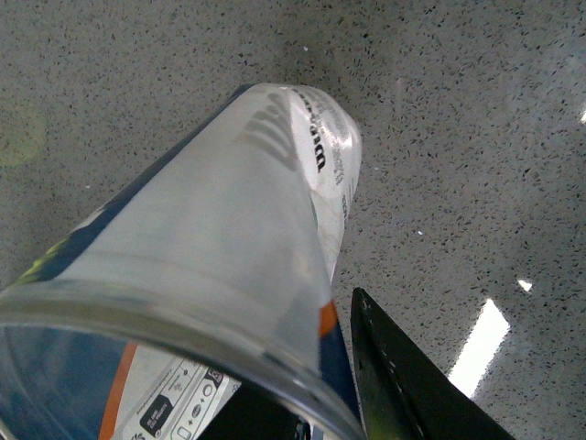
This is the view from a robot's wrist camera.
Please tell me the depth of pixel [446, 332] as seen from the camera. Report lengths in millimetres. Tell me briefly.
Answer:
262 mm or so.
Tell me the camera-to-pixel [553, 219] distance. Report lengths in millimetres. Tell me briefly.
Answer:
223 mm from the camera.
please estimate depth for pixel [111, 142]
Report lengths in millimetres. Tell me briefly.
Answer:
Around 277 mm.
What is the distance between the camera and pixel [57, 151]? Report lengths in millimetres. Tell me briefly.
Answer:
290 mm or so.
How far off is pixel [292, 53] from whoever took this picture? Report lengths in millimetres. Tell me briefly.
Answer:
Around 228 mm.
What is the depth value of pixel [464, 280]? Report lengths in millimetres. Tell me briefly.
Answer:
Maybe 248 mm.
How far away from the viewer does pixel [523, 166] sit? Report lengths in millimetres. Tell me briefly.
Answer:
Its depth is about 218 mm.
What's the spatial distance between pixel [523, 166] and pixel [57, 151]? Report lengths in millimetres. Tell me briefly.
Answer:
Just about 336 mm.
